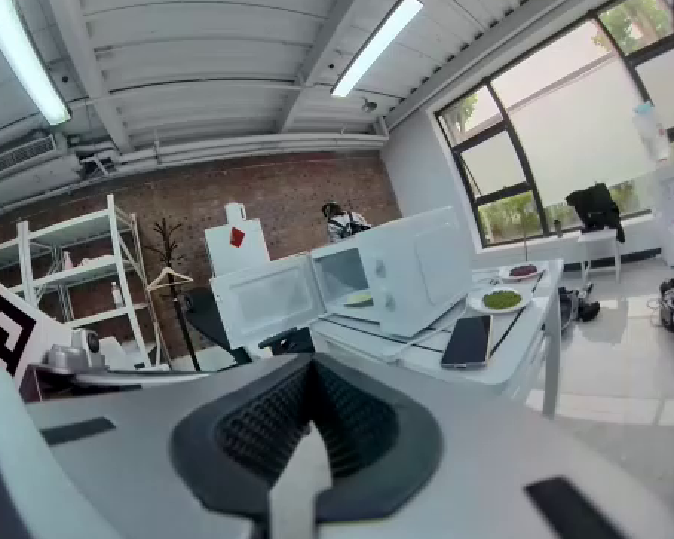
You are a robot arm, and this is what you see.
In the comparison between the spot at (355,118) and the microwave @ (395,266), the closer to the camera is the microwave @ (395,266).
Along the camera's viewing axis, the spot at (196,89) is 146 centimeters out.
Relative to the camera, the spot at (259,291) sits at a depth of 70 centimeters.
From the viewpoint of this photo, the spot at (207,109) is 177 centimeters away.
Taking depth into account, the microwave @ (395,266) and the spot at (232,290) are 50 centimeters apart.
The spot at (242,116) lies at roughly 211 centimeters from the camera.
